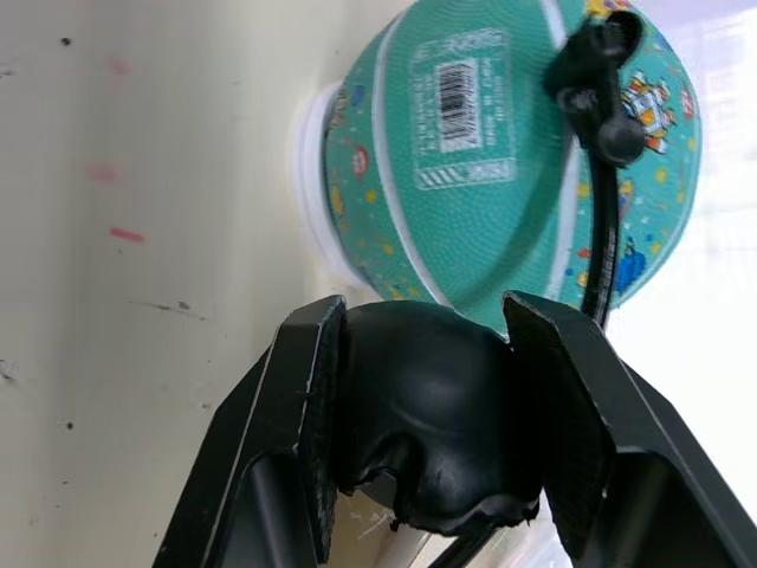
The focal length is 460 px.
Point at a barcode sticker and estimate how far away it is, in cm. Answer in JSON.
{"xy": [455, 77], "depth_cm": 16.2}
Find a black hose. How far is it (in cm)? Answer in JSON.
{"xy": [606, 233], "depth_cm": 13.7}
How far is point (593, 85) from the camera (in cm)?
13.3
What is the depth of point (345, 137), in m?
0.197
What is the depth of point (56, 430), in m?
0.120
